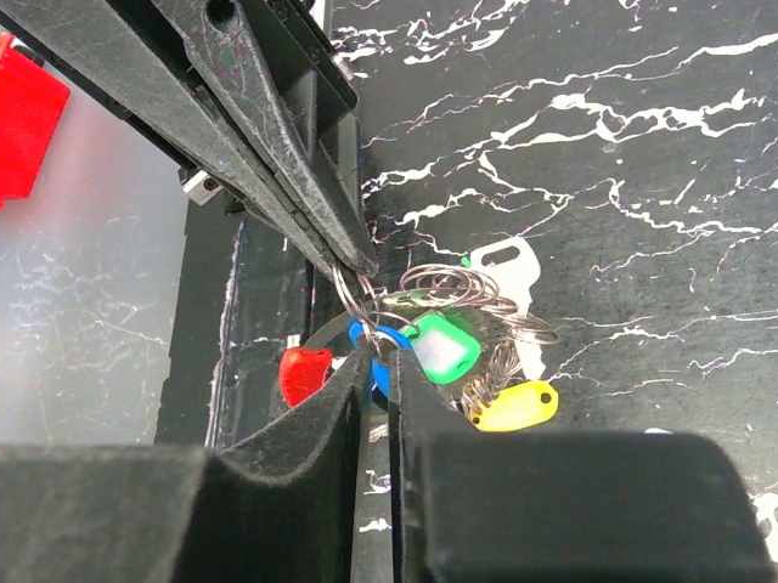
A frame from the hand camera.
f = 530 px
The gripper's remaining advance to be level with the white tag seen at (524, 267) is 129mm.
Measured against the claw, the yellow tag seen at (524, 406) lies right.
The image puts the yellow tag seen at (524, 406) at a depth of 276mm.
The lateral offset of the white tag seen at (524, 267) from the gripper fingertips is 79mm right.
